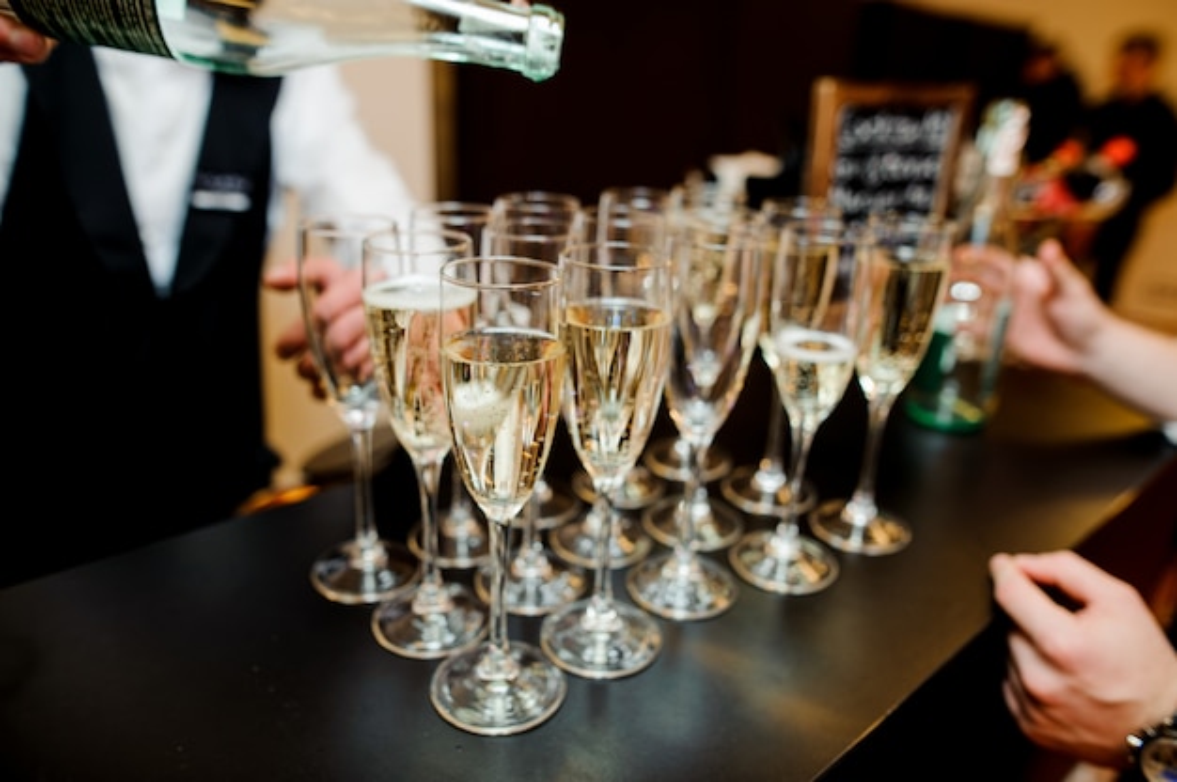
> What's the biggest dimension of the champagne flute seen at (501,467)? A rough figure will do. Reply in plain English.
around 25 cm
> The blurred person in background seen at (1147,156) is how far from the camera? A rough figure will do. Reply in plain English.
The depth is 339 cm.
